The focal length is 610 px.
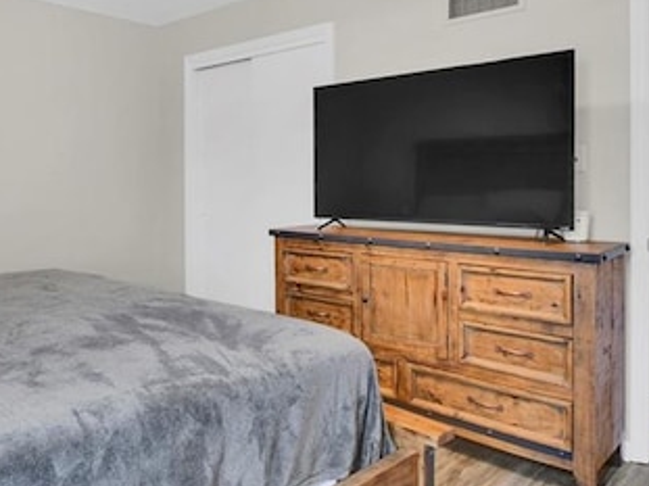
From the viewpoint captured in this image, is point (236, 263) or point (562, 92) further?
point (236, 263)

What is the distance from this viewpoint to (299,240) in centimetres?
330

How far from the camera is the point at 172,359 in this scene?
5.20 ft

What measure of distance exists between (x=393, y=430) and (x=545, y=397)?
0.89 m

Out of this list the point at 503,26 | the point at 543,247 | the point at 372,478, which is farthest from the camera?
the point at 503,26

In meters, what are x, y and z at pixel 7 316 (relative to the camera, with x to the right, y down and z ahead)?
(-1.13, 0.26, 2.03)

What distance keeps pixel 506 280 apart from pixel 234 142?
7.77ft

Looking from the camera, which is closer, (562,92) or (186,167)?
(562,92)

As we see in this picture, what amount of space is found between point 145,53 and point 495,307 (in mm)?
3246

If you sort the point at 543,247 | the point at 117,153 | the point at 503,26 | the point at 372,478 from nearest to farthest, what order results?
the point at 372,478 < the point at 543,247 < the point at 503,26 < the point at 117,153

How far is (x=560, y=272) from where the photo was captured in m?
2.55

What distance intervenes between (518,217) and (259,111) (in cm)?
201

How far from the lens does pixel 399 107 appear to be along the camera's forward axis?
3202 millimetres

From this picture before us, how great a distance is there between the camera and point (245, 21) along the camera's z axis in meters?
4.12

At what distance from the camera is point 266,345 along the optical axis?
5.80 ft

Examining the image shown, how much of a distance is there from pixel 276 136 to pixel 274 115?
0.14 meters

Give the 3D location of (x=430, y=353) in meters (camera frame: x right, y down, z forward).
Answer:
(0.44, 0.48, 2.88)

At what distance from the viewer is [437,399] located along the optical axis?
9.53 feet

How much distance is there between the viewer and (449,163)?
306 cm

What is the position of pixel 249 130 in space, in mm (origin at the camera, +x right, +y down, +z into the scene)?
(-550, -811, 4278)

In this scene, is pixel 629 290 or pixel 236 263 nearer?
pixel 629 290

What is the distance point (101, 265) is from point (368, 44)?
2417 mm

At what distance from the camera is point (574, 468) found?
2.61 m
